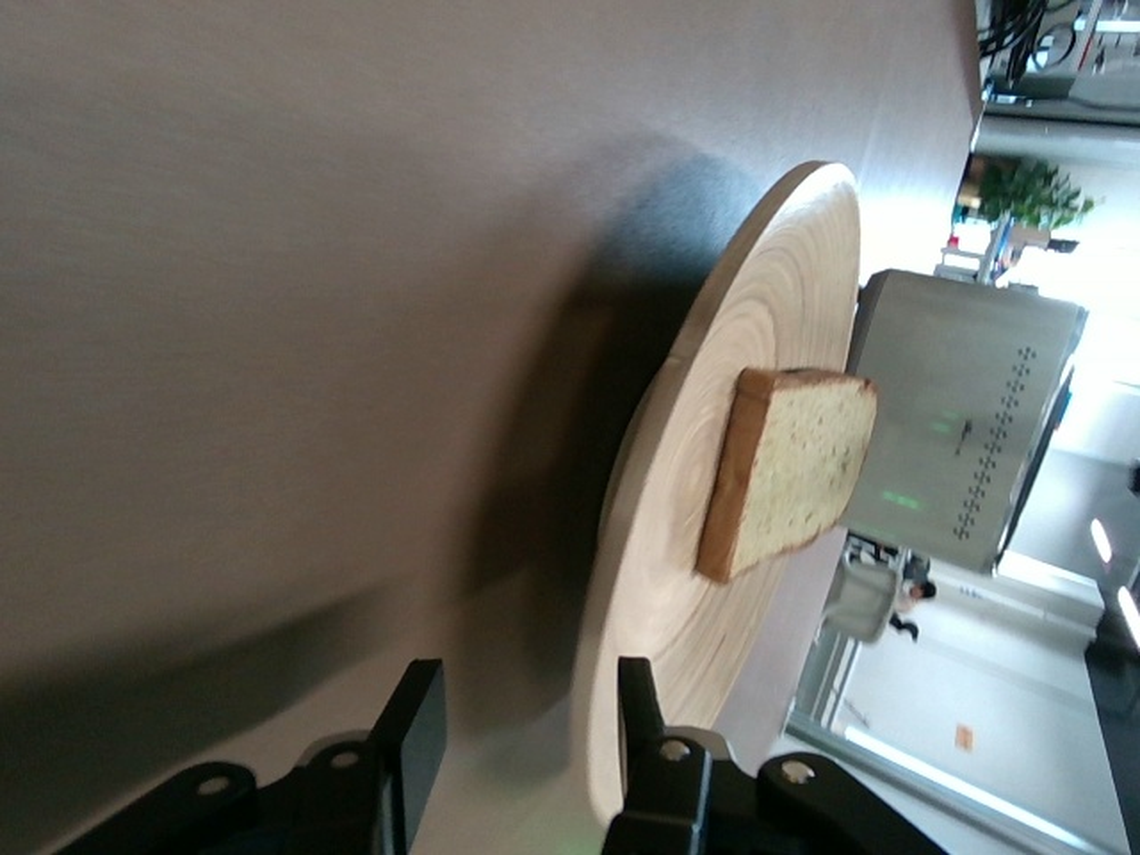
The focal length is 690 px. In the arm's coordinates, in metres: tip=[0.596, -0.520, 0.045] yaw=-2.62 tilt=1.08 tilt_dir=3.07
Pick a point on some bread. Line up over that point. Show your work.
Bread: at (797, 435)
Going straight down, the gripper lands at: (389, 614)
Error right in the image ~ 0.221 m
Error up in the image ~ -0.053 m, ignoring height (the point only appears above the landing spot because of the viewpoint)
Image right, in the arm's axes = (cos(yaw), sin(yaw)) = (cos(-2.62), sin(-2.62)) = (-0.867, -0.498)
Image up, in the arm's axes = (-sin(yaw), cos(yaw)) = (0.498, -0.867)
Move = error right * image right + error up * image up = 0.221 * (-0.867, -0.498) + (-0.053) * (0.498, -0.867) = (-0.218, -0.064) m
New position = tip + move = (0.596, -0.520) + (-0.218, -0.064) = (0.378, -0.584) m
Length of the move = sqrt((-0.218)**2 + (-0.064)**2) = 0.227 m
Lined up before moving (within 0.02 m)? 0.227 >= 0.02, so no
